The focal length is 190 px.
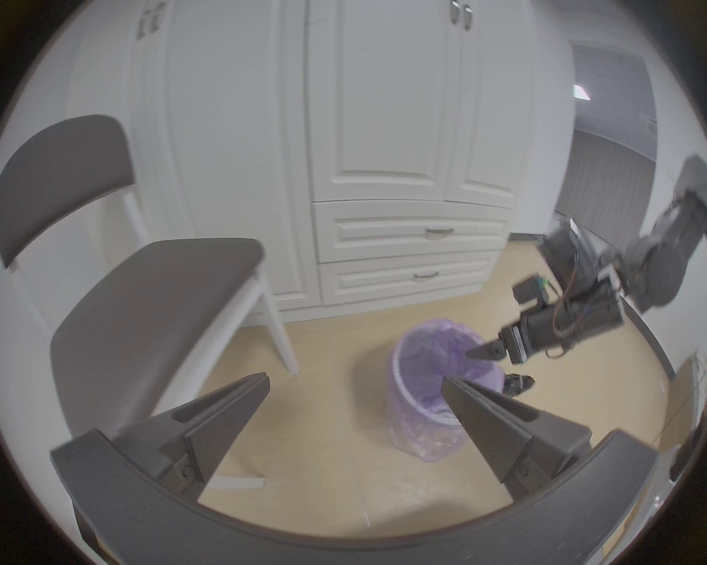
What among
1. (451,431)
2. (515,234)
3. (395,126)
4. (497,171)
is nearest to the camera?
(451,431)

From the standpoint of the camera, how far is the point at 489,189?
1.752 ft

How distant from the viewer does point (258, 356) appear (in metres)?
0.596

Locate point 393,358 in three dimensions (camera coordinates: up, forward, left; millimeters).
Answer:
(-147, 356, -80)

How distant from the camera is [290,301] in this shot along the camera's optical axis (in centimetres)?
64.2

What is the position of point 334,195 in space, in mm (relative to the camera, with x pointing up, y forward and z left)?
(227, 462, 47)

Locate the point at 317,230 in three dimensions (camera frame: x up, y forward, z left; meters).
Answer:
(0.148, 0.508, 0.095)

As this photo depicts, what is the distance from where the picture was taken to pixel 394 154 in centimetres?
42.6

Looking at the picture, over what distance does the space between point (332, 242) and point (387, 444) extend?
1.886 ft

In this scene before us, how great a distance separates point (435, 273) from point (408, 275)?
0.122 metres

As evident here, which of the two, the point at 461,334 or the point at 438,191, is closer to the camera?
the point at 461,334

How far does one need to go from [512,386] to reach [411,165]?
0.646m

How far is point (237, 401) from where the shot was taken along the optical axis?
0.213ft

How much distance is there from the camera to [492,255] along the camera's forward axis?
0.728 metres

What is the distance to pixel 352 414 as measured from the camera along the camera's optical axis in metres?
0.468

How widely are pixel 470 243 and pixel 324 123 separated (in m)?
0.633

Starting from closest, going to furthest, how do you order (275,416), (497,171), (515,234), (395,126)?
(395,126) → (275,416) → (497,171) → (515,234)

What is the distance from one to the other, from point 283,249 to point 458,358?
54.1cm

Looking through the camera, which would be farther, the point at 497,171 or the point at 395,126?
the point at 497,171

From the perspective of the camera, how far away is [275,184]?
410 millimetres

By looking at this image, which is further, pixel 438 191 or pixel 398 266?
pixel 398 266

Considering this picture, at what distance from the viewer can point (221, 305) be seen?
0.202 m

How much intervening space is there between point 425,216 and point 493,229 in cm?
34.6
